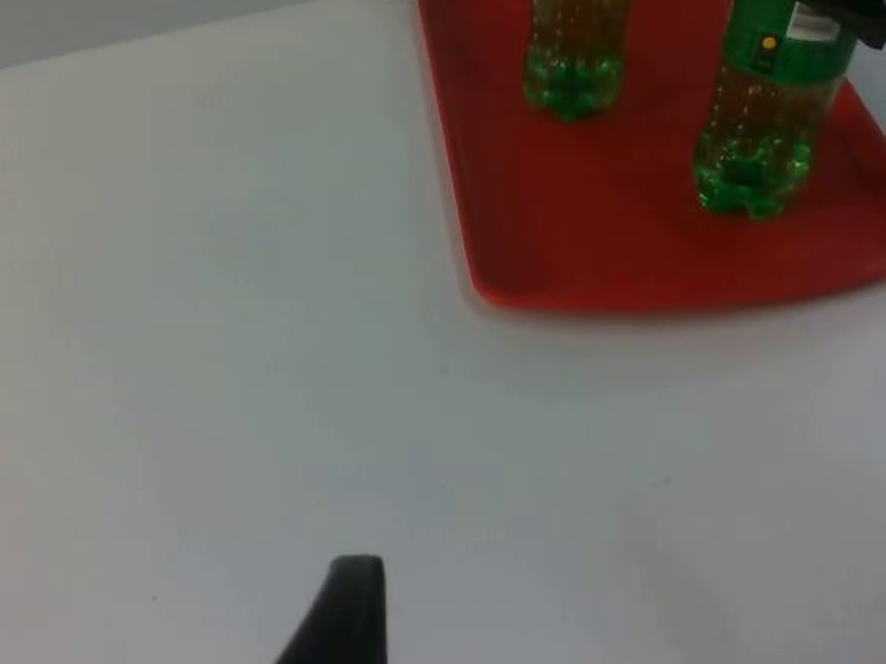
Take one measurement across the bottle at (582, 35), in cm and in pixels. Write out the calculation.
Actual size ≈ 5.5 cm
Endpoints: (532, 32), (623, 39)
Size in the image = √((623 - 532)² + (39 - 32)²) = 91 px
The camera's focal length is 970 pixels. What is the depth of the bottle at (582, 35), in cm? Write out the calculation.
Distance from the camera = focal length × actual size / size in the image = 970 × 5.5 / 91 = 58.6 cm
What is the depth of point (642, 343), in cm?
50.7
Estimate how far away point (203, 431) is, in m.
0.49
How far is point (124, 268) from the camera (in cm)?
56.7
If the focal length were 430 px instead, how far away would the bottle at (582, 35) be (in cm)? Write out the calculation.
Distance from the camera = focal length × actual size / size in the image = 430 × 5.5 / 91 = 26.0 cm
